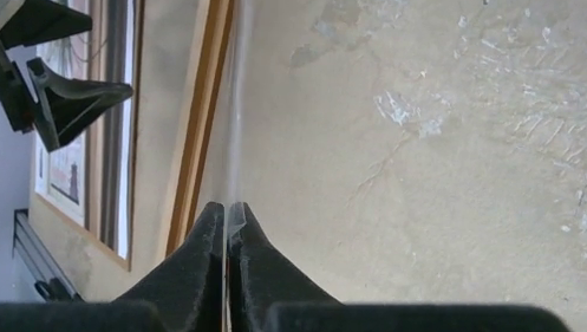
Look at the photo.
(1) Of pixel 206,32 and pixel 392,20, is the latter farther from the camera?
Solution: nope
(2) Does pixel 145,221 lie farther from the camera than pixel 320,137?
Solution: yep
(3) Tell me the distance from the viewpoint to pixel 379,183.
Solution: I'd estimate 30.4cm.
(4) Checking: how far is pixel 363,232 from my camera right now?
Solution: Roughly 31.5cm.
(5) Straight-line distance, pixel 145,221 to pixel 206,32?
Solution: Estimated: 21.1cm.
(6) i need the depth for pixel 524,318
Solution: Roughly 3.6cm from the viewpoint.
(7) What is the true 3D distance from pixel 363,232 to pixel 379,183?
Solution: About 3.2cm apart.
